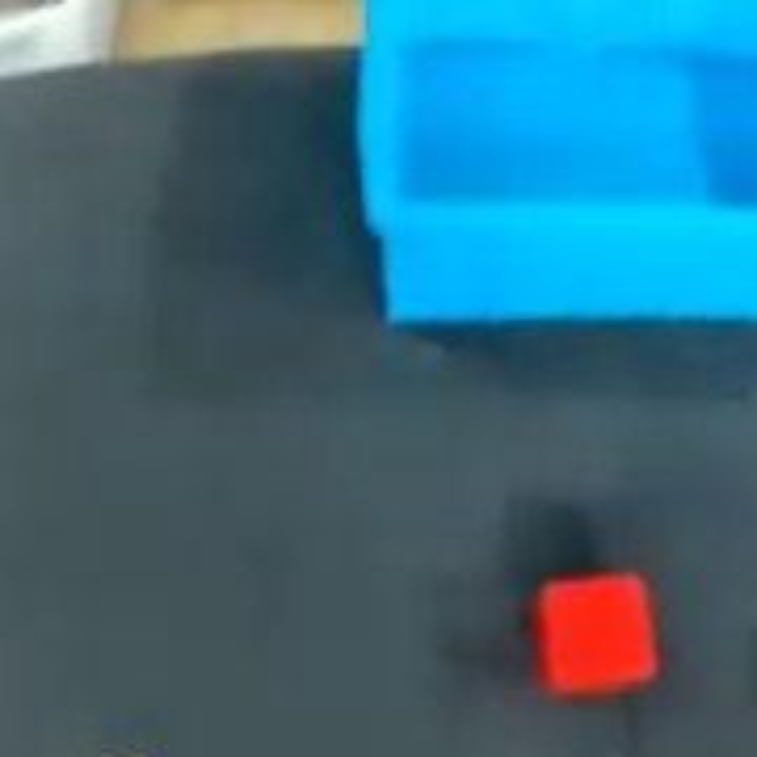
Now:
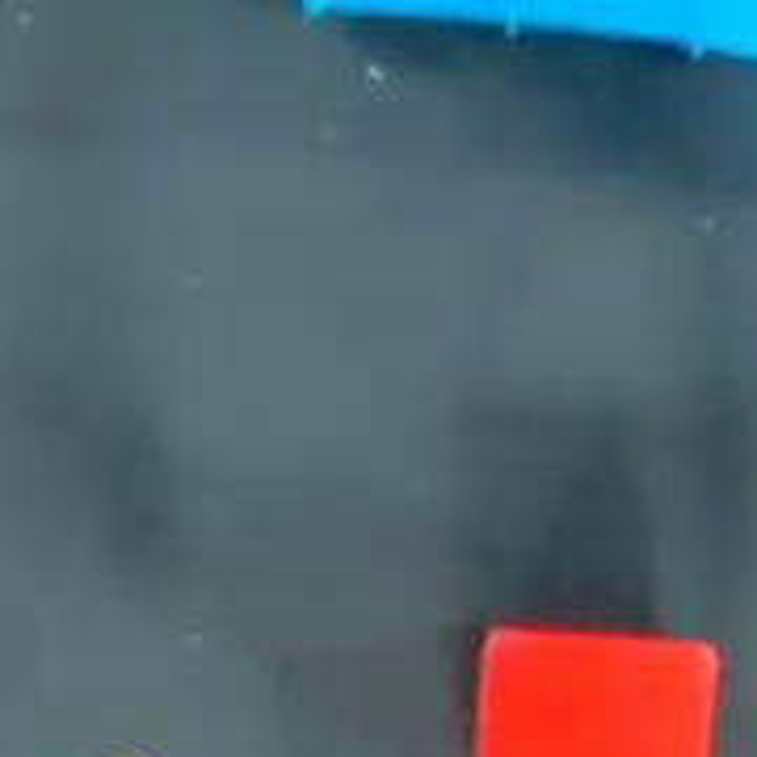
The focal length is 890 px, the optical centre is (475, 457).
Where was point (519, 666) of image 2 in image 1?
[560, 593]
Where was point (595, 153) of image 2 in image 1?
[545, 379]
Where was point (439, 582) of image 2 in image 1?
[509, 587]
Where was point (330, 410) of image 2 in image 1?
[443, 515]
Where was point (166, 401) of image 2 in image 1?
[361, 521]
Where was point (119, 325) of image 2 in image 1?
[329, 488]
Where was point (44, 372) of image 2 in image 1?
[291, 514]
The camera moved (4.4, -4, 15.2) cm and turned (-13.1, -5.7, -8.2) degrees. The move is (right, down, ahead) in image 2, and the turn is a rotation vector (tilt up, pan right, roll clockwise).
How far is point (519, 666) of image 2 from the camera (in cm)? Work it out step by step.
In image 1: (560, 593)
Lens distortion: small
Without the rotation = (560, 593) rotated by (13.1, 5.7, 8.2) degrees = (643, 406)
Shift in y = 406 - 666 = -260 px
Pixels from centre = 406 - 457 = -51 px
Depth = (focal length * move down - pixels from centre * move ahead) / shift = (890 * (-4) - (-51) * 15.2) / (-260) = (-3560 - (-775.2)) / (-260) = -2784.8 / (-260) = 10.7 cm
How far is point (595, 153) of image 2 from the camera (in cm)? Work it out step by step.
In image 1: (545, 379)
Lens distortion: too large to triangulate
Estimated depth ≈ 14.7 cm
